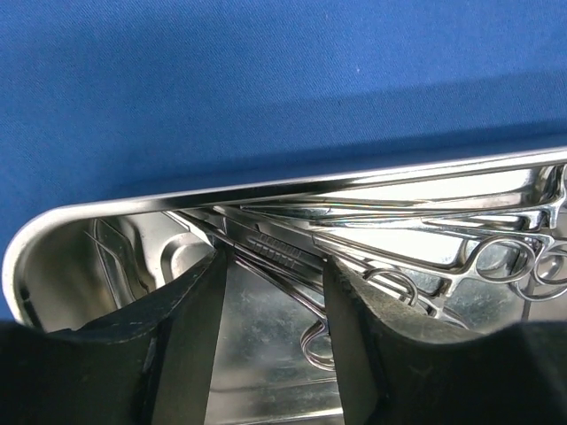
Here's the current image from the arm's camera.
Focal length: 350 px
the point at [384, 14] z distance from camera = 12.2 cm.
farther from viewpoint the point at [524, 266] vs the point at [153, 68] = The point at [524, 266].
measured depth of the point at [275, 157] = 13.9 cm.
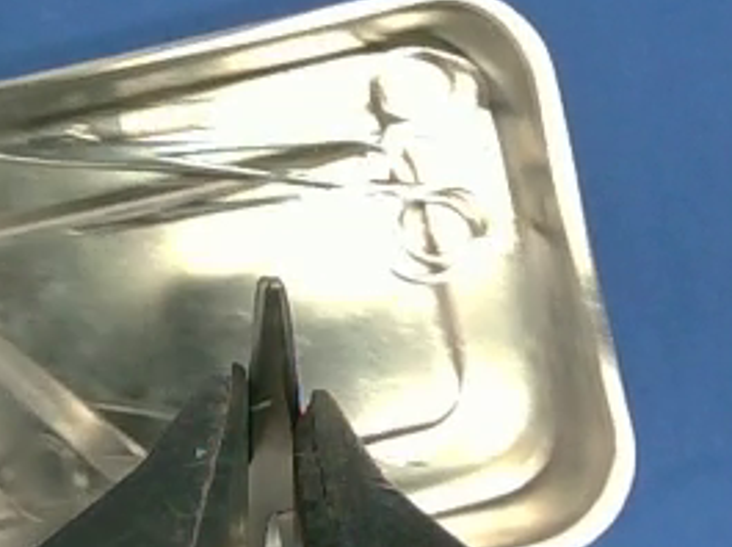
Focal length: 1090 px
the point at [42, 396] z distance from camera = 32.6 cm.
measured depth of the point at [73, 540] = 8.8 cm.
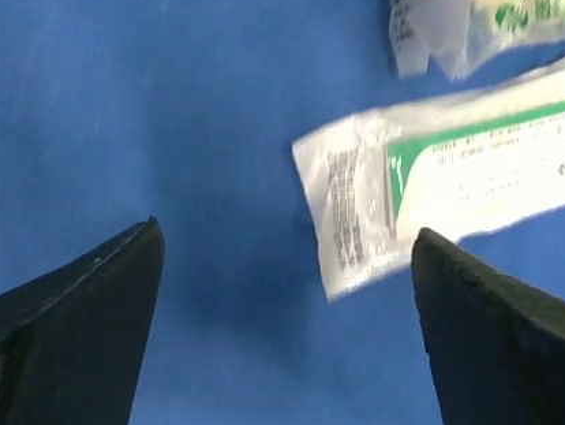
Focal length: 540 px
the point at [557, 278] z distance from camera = 22.3 cm.
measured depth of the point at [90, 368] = 10.3 cm.
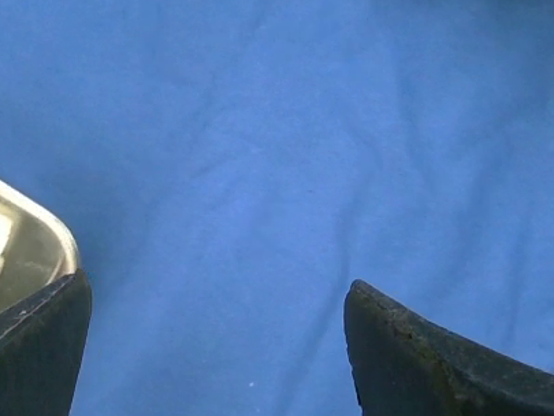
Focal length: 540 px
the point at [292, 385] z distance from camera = 31.5 cm.
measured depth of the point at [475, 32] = 33.0 cm.
